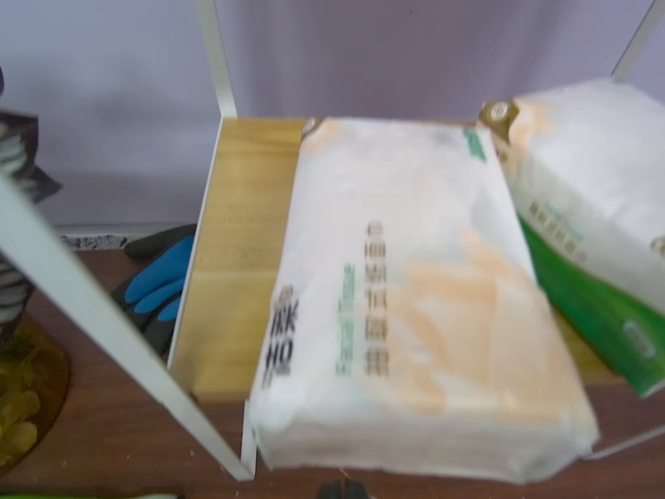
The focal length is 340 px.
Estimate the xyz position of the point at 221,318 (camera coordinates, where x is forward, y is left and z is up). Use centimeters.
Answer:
(14.6, 4.8, -2.9)

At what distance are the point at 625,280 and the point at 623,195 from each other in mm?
30

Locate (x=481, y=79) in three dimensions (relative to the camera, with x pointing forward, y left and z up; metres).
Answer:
(0.353, -0.145, 0.151)

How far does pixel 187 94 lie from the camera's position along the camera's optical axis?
13.00 inches

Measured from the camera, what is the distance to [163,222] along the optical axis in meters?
0.416

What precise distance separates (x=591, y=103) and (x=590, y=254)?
0.234 ft

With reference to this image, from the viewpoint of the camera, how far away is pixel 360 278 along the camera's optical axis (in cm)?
9.8

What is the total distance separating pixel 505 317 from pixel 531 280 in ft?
0.064

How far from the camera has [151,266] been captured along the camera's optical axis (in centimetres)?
33.0

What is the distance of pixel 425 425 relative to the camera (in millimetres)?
79

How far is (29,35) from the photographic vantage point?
0.961ft

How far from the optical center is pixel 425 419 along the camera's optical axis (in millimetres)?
78

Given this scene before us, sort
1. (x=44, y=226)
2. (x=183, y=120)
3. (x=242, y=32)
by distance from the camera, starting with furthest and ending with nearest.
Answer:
(x=183, y=120)
(x=242, y=32)
(x=44, y=226)

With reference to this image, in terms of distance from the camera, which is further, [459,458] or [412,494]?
[412,494]

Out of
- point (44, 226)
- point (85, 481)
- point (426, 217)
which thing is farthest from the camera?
point (85, 481)

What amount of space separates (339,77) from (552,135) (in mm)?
229

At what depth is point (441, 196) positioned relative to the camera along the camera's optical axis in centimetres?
12.4

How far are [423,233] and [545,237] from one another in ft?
0.267

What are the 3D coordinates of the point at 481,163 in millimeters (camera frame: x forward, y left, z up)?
(138, -58, 30)

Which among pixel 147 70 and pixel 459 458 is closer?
pixel 459 458

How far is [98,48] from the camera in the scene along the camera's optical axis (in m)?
0.302

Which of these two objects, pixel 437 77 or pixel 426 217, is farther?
pixel 437 77

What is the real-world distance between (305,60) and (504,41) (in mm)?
179
